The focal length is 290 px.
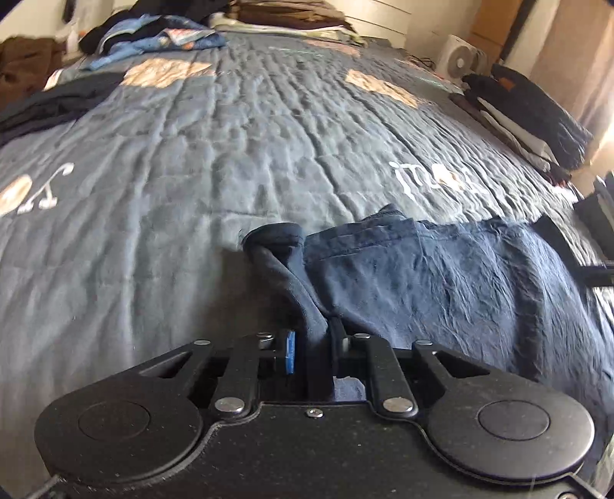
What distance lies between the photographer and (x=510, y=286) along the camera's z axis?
0.726 ft

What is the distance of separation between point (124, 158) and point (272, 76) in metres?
0.383

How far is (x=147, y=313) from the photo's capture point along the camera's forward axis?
0.151 m

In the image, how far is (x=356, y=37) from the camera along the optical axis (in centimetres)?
106.5

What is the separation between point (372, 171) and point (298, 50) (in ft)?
2.271

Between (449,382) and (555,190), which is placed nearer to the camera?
(449,382)

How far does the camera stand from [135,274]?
164mm

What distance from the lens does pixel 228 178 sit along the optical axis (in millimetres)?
247

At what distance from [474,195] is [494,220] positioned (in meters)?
0.099

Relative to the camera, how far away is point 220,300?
0.170 meters

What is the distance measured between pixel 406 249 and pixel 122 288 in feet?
0.665

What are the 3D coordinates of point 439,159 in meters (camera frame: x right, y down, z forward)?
(0.201, -0.150, 0.411)

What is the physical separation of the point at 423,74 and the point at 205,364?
1.351 meters

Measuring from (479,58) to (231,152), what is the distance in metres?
2.017

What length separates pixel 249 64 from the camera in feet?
1.765

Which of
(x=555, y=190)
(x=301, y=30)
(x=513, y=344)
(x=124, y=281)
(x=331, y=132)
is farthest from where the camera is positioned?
(x=301, y=30)

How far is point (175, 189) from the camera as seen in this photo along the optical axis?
222mm

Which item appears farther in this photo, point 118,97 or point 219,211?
point 118,97

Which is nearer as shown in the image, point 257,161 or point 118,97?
point 257,161

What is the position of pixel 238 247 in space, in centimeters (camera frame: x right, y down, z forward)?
(-5.4, -0.4, 20.0)

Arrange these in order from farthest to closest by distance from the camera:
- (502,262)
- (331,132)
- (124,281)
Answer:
(331,132) → (502,262) → (124,281)

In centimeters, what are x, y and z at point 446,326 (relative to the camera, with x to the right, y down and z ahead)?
(9.6, 5.3, 18.6)

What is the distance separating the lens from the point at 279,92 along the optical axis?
0.431 meters
